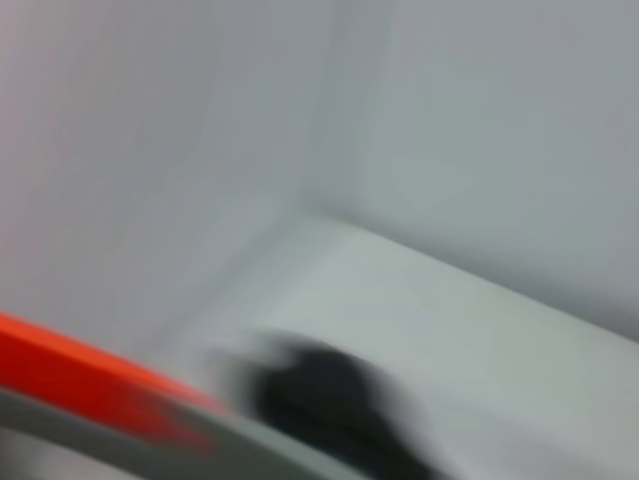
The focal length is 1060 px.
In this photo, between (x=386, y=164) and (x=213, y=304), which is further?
(x=386, y=164)

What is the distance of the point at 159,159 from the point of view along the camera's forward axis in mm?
574

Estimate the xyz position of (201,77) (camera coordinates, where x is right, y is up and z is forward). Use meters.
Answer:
(-0.065, 0.090, 0.591)

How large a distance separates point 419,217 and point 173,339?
303 millimetres

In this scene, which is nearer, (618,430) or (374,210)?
(618,430)

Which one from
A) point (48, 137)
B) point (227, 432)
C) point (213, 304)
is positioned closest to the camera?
point (227, 432)

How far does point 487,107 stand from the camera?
0.848 metres

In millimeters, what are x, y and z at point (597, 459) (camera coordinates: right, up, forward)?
(188, -149, 714)

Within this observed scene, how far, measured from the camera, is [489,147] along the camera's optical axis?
861 mm

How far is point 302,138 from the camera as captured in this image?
82.0cm

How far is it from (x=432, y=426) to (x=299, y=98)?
259 millimetres

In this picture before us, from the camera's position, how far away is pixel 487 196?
87.9 centimetres

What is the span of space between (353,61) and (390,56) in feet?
0.106

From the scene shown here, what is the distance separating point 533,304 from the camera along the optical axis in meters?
0.880

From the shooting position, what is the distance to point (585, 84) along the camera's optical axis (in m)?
0.809

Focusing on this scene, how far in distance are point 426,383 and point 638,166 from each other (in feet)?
0.799

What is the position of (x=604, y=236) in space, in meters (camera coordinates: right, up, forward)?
(0.231, 0.003, 0.852)

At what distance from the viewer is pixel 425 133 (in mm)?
878

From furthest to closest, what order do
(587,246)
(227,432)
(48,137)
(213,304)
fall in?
(587,246) → (213,304) → (48,137) → (227,432)

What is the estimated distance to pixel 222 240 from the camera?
719mm

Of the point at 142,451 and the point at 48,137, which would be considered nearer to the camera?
the point at 142,451

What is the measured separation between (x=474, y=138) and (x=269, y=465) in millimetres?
550

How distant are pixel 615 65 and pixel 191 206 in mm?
353
